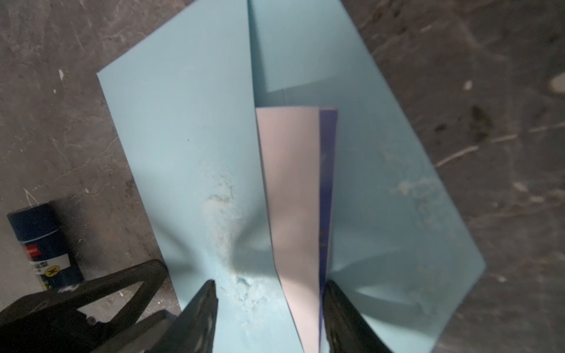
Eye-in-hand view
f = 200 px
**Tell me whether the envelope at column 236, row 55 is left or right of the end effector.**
For the envelope at column 236, row 55, it's left.

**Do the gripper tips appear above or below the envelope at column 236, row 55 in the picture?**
The gripper tips appear below the envelope at column 236, row 55 in the picture.

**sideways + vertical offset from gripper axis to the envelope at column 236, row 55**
It's 0.5 in to the left and 3.6 in up.

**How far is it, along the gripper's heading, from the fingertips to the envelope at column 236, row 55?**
About 1.3 in.

